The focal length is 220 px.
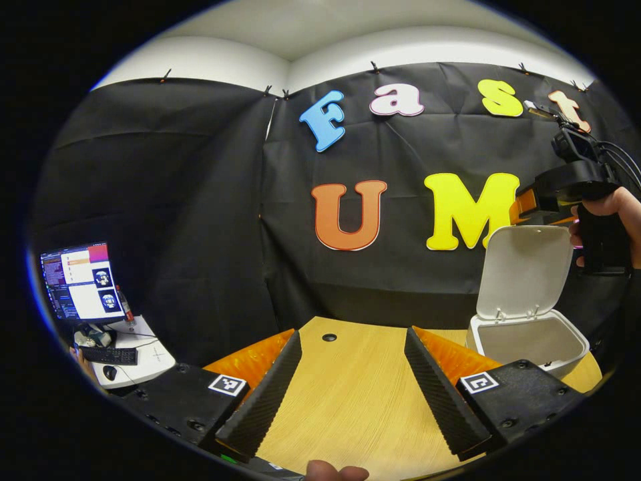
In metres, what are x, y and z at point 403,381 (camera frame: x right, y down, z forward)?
(0.197, 0.418, 0.411)

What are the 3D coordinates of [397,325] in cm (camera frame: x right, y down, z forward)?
(28.5, 37.4, 72.1)

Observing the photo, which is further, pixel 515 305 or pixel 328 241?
pixel 328 241

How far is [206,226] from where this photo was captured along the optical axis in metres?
0.72

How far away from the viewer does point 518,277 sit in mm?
218

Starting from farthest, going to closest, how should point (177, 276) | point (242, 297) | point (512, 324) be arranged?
point (242, 297) > point (177, 276) > point (512, 324)

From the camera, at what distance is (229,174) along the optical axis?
2.548 feet

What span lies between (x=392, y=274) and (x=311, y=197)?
0.45 m

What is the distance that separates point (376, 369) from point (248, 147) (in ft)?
3.42

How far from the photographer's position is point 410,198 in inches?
26.12

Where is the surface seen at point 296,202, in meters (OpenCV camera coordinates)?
(-0.097, -0.170, 0.837)

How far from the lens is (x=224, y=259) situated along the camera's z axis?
0.77m

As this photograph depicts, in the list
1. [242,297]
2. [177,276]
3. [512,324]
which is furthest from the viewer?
[242,297]

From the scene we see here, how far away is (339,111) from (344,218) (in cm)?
52.1

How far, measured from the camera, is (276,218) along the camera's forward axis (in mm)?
875

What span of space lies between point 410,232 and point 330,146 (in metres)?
0.48

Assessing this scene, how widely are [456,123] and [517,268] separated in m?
0.67

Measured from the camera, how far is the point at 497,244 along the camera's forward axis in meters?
0.23

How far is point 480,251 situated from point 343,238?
0.50 meters

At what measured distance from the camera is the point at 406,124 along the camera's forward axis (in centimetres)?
63.3

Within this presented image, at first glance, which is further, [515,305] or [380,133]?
[380,133]

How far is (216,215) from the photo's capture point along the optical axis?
2.463 feet

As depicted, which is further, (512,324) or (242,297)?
(242,297)
